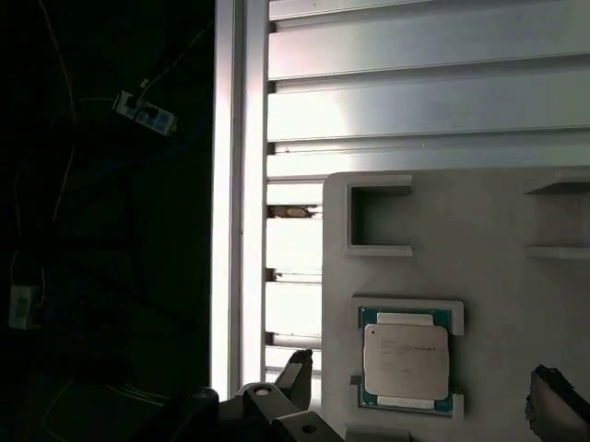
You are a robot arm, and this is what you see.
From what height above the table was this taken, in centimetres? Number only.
21.4

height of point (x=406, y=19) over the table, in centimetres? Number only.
0.0

